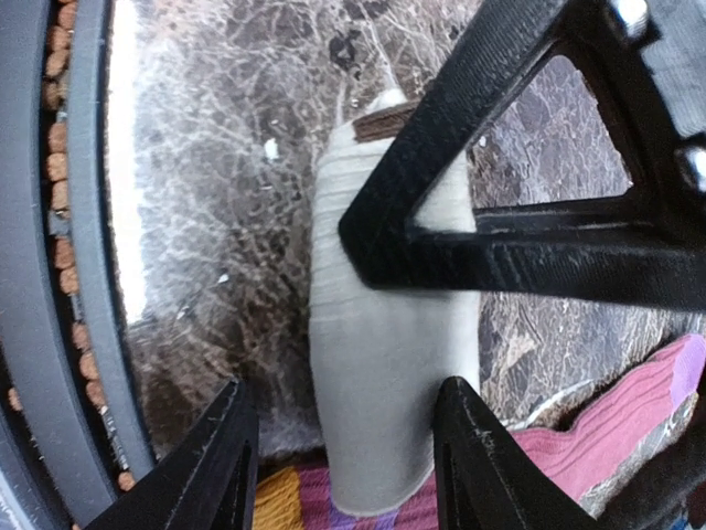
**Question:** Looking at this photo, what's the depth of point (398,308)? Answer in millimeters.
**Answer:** 78 mm, roughly.

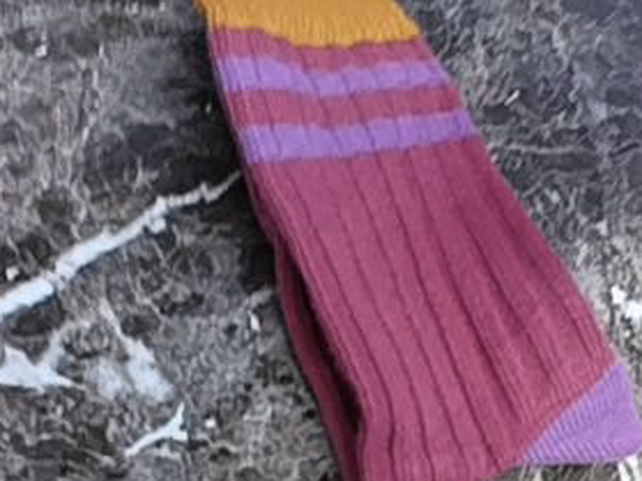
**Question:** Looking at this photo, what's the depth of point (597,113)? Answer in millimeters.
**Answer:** 283 mm, roughly.

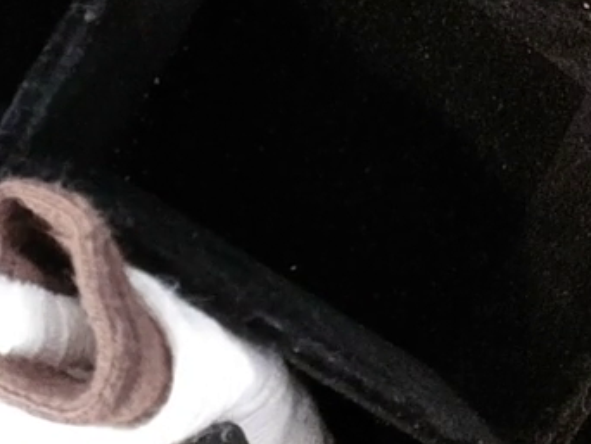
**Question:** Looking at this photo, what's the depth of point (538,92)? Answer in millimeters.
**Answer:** 123 mm, roughly.

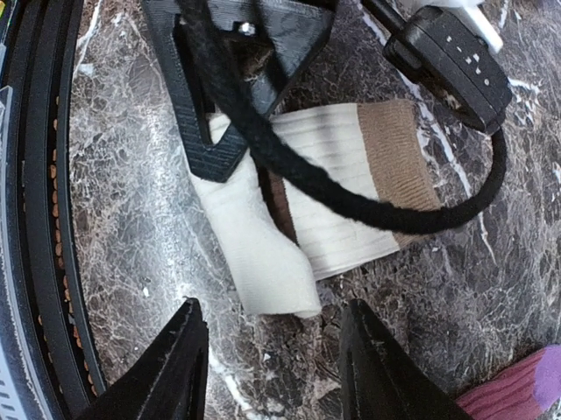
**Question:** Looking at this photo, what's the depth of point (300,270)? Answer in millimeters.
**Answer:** 113 mm, roughly.

